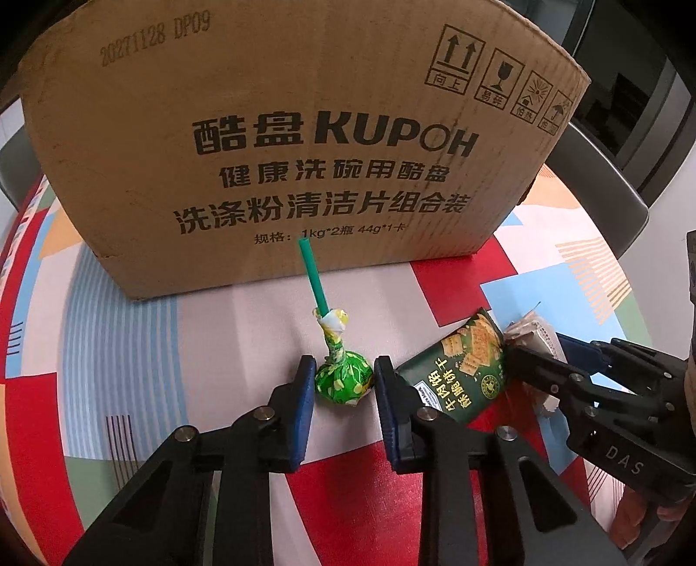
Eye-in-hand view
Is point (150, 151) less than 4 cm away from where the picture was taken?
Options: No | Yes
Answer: No
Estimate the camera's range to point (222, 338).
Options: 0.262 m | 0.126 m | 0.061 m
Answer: 0.126 m
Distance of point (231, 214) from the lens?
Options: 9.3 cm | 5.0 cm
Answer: 9.3 cm
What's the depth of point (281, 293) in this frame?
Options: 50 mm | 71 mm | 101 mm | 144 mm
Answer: 144 mm
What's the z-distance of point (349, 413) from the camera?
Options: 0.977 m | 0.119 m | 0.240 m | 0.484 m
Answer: 0.119 m
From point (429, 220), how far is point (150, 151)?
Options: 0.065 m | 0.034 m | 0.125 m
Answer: 0.125 m
